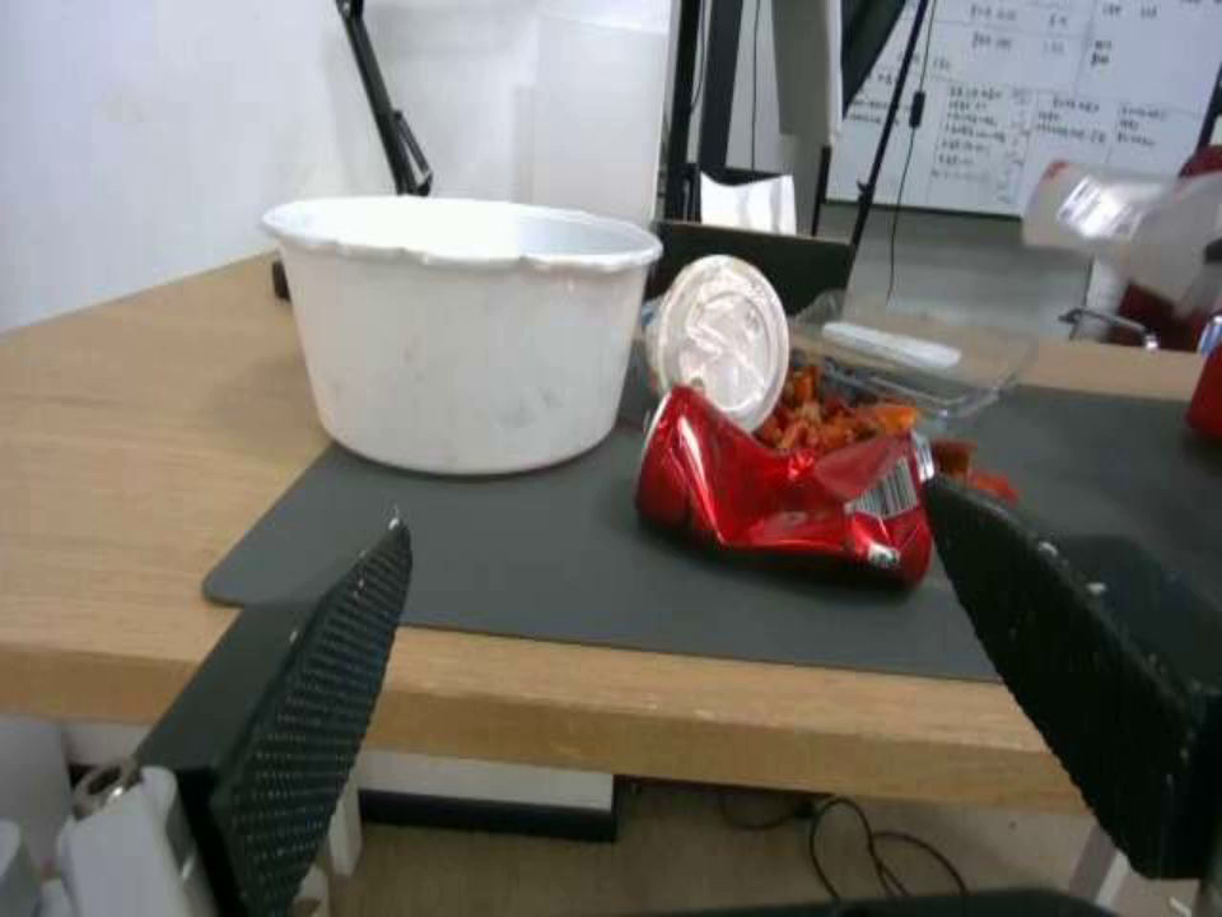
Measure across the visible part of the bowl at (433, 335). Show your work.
Physical span ≈ 17.8 cm
Endpoints: (299, 330), (631, 343)
Span in pixels = sqrt((631 - 299)^2 + (343 - 330)^2) = 332 px
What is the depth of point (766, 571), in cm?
28.0
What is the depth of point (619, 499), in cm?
32.6
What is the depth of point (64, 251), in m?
0.816
